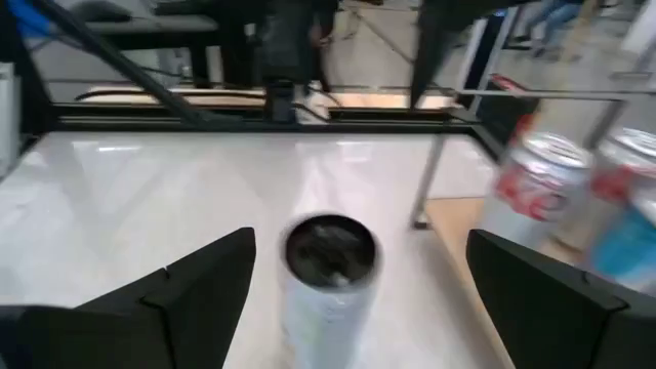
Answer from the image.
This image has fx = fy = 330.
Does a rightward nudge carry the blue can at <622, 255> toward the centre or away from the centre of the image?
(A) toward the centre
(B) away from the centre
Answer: (B) away from the centre
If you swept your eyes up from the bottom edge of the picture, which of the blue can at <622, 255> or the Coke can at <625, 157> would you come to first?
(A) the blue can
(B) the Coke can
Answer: (A) the blue can
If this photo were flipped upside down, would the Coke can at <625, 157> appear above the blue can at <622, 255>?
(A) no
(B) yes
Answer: (A) no
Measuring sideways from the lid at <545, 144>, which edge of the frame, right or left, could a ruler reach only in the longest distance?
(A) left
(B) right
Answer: (A) left
